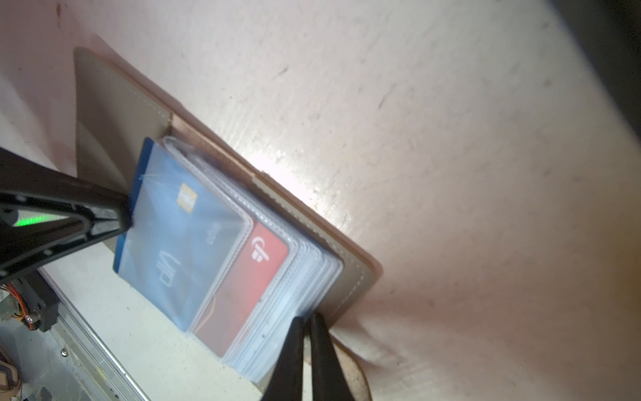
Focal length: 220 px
closer: the spot at (144, 316) or the spot at (47, 316): The spot at (144, 316)
measured depth of the spot at (247, 345): 12 centimetres
depth of the spot at (551, 366): 7 centimetres
